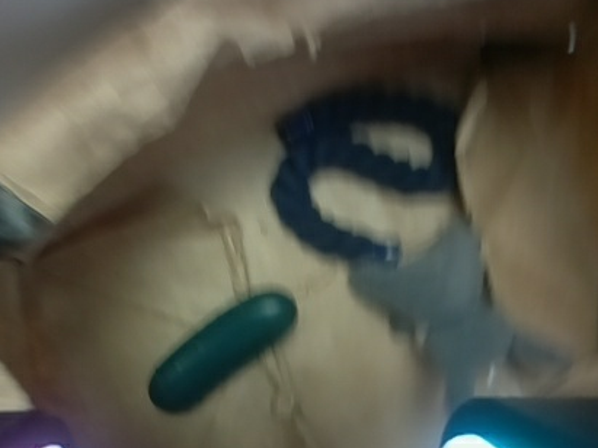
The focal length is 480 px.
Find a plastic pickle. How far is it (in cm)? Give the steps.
Location: (221, 349)
Edges: (152, 402), (289, 296)
Size in the image = √((289 − 152)² + (402 − 296)²) = 173 px
Actual size ≈ 7.2 cm
Depth = focal length × actual size / size in the image = 480 × 7.2 / 173 = 20.0 cm
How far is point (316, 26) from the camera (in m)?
0.13
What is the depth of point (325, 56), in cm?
20.2
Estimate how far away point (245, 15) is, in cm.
12.1
